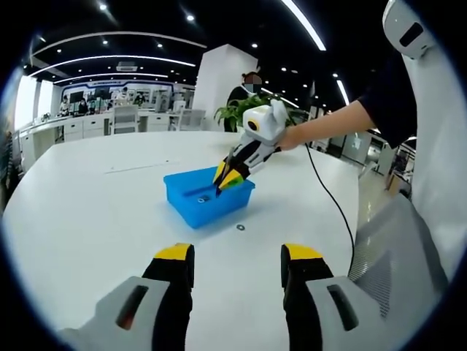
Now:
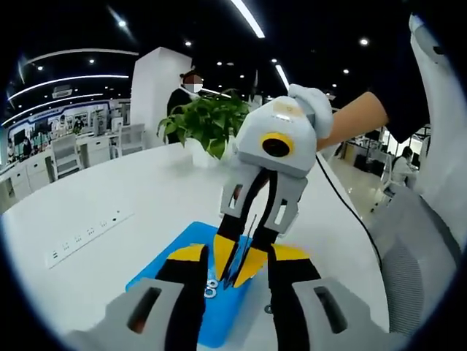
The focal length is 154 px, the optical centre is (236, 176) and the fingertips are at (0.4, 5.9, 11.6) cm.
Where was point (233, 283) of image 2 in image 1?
[220, 183]
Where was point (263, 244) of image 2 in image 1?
[240, 170]
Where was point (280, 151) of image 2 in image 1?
[254, 127]
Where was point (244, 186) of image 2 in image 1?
[242, 145]
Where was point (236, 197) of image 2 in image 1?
[237, 149]
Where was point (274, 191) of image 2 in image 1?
[255, 150]
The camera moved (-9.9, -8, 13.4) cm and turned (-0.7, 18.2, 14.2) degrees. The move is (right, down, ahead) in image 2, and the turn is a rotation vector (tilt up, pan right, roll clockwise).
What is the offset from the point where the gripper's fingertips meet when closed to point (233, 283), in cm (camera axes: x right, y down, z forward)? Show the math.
Same point in image 1: (220, 183)
Lens distortion: too large to triangulate
Estimated depth ~ 12.5 cm
Right of the camera ~ -0.3 cm
Down from the camera ~ 10.5 cm
Offset = (right, down, depth) - fingertips = (-0.3, 10.5, 12.5) - (0.4, 5.9, 11.6) = (-0.7, 4.6, 0.9) cm
Would the fingertips close on that exact spot? no
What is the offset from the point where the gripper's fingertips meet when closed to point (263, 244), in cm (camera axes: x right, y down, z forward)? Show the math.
Same point in image 1: (240, 170)
Lens distortion: too large to triangulate
Estimated depth ~ 13.3 cm
Right of the camera ~ 2.5 cm
Down from the camera ~ 6.4 cm
Offset = (right, down, depth) - fingertips = (2.5, 6.4, 13.3) - (0.4, 5.9, 11.6) = (2.1, 0.5, 1.7) cm
Would the fingertips close on that exact spot? no
